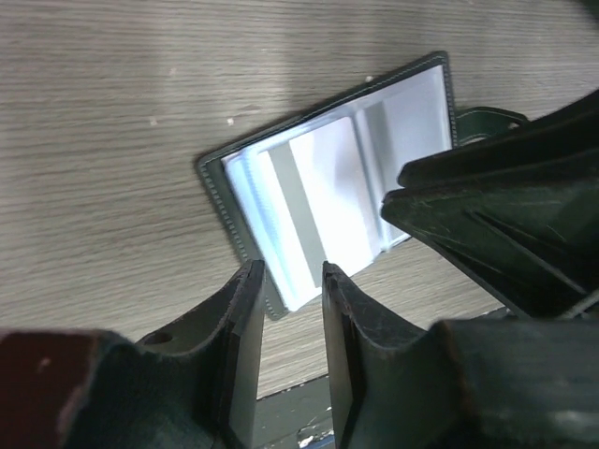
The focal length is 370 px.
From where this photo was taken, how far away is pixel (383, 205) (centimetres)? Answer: 16.3 centimetres
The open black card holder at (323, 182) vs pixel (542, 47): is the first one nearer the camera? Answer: yes
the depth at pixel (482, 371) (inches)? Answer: 1.2 inches
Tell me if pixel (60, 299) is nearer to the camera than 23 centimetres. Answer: yes
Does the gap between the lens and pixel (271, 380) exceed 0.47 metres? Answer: no
